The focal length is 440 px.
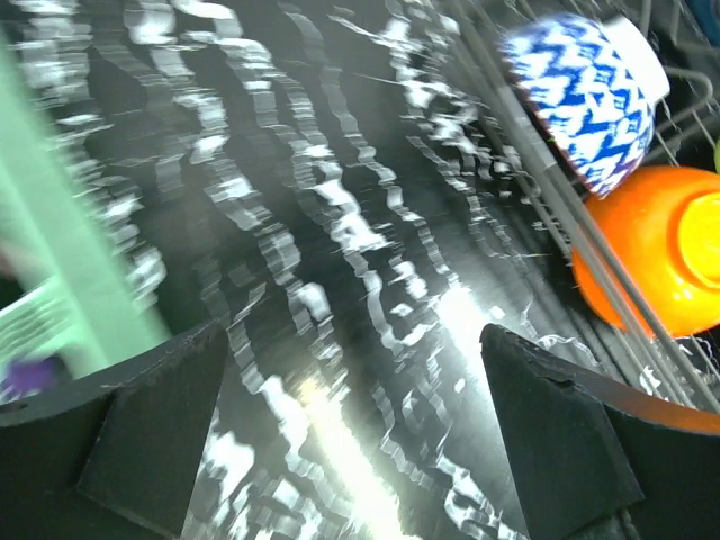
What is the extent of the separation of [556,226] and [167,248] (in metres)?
0.292

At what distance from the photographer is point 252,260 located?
32.6cm

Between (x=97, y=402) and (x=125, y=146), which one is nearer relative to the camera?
(x=97, y=402)

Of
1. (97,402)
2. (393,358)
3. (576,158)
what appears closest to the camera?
(97,402)

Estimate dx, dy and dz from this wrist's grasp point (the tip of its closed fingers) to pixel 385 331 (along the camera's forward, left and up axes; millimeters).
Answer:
(173, -19, -23)

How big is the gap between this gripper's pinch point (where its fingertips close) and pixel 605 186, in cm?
18.2

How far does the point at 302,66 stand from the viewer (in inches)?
13.23

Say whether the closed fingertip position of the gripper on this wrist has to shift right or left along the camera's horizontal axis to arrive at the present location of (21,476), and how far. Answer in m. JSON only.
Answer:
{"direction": "left", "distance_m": 0.044}

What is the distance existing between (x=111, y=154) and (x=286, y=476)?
0.274 metres

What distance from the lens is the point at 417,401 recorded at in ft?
1.046

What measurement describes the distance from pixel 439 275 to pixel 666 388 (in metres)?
0.187

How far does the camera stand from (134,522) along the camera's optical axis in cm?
8.7

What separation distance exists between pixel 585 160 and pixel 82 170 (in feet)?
1.134

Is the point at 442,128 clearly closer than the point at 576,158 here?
No

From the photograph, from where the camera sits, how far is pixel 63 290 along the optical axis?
235 mm

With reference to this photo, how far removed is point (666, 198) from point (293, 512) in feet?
1.053

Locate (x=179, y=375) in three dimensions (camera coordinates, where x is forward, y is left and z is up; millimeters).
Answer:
(108, 45, -25)

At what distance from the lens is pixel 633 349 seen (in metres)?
0.320

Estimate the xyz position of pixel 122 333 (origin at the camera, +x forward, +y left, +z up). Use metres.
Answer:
(0.267, 0.147, -0.036)

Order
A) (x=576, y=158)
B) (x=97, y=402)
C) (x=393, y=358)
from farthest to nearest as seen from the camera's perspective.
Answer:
(x=393, y=358) → (x=576, y=158) → (x=97, y=402)

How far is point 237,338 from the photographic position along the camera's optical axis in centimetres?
32.2

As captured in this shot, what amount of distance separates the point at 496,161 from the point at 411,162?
65 millimetres

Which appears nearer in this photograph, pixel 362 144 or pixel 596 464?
pixel 596 464

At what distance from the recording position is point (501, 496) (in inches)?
12.37

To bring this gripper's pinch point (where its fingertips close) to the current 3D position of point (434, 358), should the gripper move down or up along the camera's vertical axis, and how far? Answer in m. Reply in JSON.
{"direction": "down", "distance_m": 0.042}

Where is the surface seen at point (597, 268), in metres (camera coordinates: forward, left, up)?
(0.271, -0.147, 0.004)

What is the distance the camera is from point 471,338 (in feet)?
1.056
